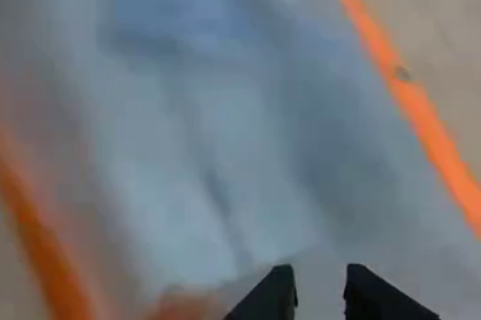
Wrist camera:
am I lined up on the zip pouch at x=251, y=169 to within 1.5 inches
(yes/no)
Yes.
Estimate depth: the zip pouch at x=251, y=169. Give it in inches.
8.8 inches.
